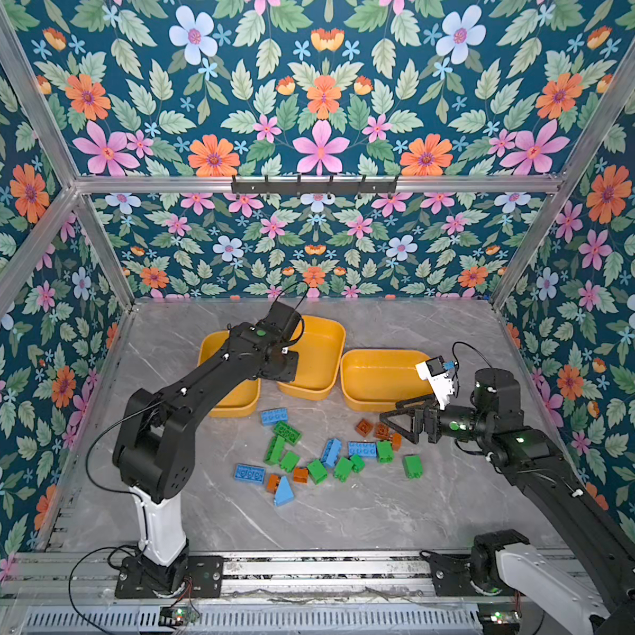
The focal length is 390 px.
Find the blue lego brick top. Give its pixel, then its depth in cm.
(271, 417), 95.6 cm
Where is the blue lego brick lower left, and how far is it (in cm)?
(257, 475), 86.3 cm
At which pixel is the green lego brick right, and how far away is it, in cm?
(414, 466), 89.1 cm
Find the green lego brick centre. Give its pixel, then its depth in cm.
(383, 448), 89.6 cm
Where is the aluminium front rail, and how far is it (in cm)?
(332, 592), 73.8 cm
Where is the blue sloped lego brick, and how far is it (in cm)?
(283, 495), 83.0 cm
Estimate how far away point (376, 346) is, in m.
1.110
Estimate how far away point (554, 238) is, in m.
1.009
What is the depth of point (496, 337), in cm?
113.1
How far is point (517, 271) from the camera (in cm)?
114.8
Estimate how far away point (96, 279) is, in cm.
110.6
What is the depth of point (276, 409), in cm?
97.0
